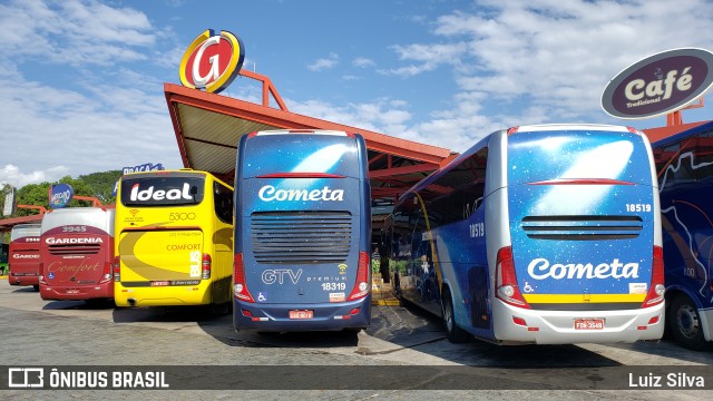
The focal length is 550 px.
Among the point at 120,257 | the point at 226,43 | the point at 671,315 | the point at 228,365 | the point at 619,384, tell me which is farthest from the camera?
the point at 226,43

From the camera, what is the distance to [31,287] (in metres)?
27.2

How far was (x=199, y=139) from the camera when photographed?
2189 cm

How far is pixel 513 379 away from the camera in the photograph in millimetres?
6375

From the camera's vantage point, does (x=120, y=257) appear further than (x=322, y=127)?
No

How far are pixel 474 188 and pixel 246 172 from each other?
364 centimetres

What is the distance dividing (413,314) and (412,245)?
1863mm

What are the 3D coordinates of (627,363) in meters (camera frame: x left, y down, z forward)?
(-3.65, 2.20, 7.35)

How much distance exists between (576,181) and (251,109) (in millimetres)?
11988

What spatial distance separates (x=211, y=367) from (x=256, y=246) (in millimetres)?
2080

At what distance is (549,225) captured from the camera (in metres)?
6.73

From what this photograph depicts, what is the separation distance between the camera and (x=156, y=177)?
11641mm

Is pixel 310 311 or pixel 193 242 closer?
pixel 310 311

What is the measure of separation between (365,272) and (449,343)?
189cm

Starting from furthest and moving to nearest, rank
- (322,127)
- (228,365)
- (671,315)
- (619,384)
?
(322,127)
(671,315)
(228,365)
(619,384)

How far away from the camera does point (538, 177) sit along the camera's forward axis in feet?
22.4

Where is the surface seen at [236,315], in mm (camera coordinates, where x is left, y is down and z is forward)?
(1868, 1799, 8516)

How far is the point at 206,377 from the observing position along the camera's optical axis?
6.54m

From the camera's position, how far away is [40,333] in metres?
10.3

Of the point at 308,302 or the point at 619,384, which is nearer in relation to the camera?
the point at 619,384

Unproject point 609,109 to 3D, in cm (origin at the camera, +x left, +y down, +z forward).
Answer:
(-923, -331, 1988)

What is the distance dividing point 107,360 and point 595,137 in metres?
7.20

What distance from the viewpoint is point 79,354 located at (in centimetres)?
801
